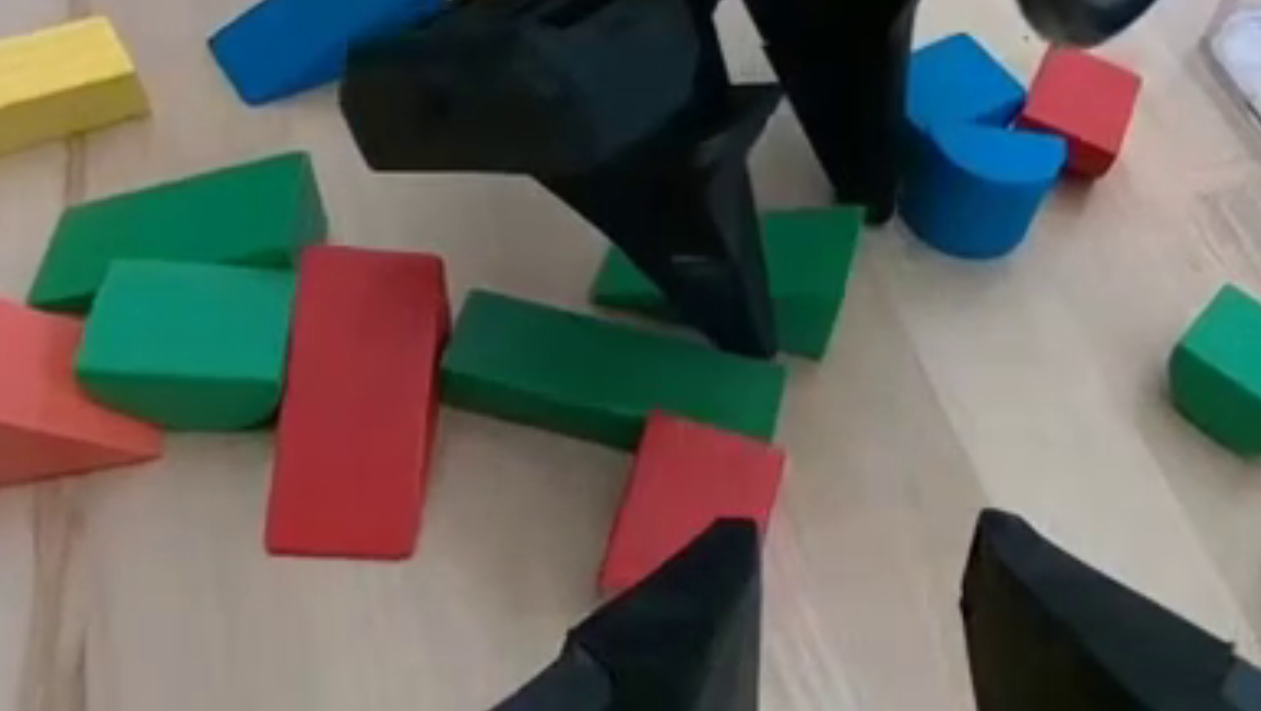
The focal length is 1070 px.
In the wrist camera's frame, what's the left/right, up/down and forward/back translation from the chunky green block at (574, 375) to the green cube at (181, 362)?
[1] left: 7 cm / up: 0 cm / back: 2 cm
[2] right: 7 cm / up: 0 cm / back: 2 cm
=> [1] left: 7 cm / up: 0 cm / back: 2 cm
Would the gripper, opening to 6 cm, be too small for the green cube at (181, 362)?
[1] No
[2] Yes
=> [1] No
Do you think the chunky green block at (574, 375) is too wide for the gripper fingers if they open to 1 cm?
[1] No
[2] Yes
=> [2] Yes
